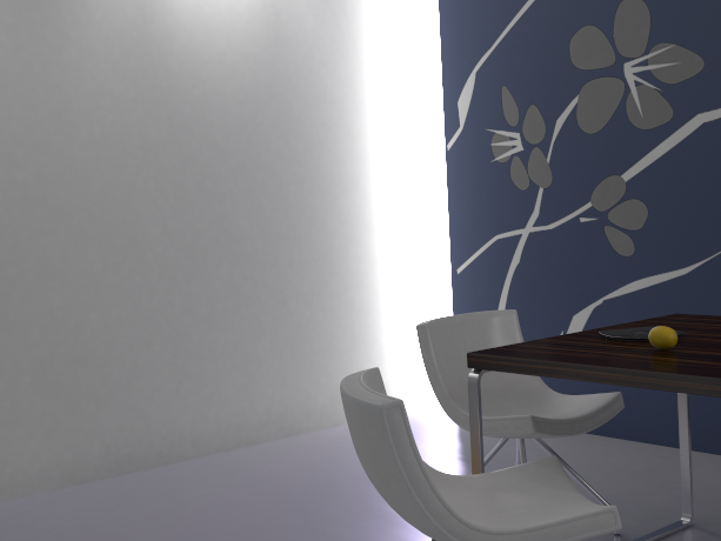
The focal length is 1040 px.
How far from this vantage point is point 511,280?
18.9ft

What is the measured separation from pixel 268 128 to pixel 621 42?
1.90 meters

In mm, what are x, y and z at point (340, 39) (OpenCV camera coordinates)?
(-114, -1323, 5923)

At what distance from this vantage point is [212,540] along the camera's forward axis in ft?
13.2

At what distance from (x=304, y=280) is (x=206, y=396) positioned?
2.80 feet

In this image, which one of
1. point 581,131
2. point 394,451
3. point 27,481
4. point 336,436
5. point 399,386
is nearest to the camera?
point 394,451

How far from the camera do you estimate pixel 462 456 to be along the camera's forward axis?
5092 mm

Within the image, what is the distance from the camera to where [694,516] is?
3.97 m

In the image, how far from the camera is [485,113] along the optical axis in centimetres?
580

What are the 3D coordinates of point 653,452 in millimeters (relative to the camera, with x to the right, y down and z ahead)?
(1396, 865, 4978)

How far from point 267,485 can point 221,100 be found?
199cm

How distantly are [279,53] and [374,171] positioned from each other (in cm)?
92

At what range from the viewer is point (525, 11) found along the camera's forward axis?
5.52 m

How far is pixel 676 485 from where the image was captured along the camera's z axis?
14.5ft

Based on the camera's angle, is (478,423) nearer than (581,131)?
Yes

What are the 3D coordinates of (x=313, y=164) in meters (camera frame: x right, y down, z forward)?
(-0.26, -0.60, 5.81)

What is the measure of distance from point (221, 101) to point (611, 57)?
2.00m

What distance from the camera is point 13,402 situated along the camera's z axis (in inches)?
187

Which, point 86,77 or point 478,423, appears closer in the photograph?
point 478,423

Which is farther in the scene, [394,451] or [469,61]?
[469,61]

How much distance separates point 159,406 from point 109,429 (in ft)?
0.92

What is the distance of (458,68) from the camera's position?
19.4 feet

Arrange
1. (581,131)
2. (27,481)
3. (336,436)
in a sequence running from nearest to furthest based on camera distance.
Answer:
(27,481) < (581,131) < (336,436)
